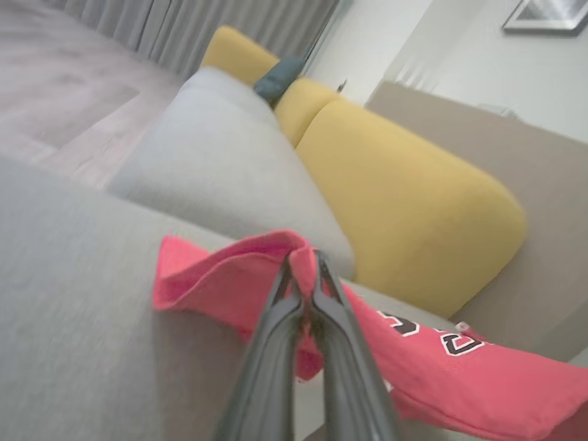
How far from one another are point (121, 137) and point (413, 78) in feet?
5.287

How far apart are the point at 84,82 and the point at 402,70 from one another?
1.816 metres

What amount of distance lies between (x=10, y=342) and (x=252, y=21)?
3.787 metres

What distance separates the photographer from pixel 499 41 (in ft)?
4.844

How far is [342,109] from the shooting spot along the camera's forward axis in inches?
54.02

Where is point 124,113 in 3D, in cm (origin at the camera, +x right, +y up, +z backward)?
(-91.0, 57.6, -164.3)

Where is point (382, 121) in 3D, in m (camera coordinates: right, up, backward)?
(0.333, 0.371, -1.123)

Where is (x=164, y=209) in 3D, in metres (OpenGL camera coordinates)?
(-0.233, 0.019, -0.549)

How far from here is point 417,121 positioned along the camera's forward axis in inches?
54.45

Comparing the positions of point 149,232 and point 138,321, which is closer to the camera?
point 138,321

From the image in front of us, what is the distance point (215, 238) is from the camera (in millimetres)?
428

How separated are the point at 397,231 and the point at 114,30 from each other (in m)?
3.661

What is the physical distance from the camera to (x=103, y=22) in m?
3.013

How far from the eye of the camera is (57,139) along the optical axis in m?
1.103

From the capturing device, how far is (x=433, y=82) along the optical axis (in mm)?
1807

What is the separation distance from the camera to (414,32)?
1.691 meters

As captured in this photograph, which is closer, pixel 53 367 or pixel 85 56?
pixel 53 367

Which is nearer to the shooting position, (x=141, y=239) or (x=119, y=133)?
(x=141, y=239)

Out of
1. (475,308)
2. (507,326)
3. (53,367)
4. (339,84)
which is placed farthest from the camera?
(339,84)

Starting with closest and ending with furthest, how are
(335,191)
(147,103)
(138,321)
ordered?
(138,321) → (335,191) → (147,103)

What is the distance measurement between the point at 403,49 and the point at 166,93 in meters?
1.797

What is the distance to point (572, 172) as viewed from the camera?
0.737 meters

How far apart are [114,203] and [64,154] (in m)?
0.908
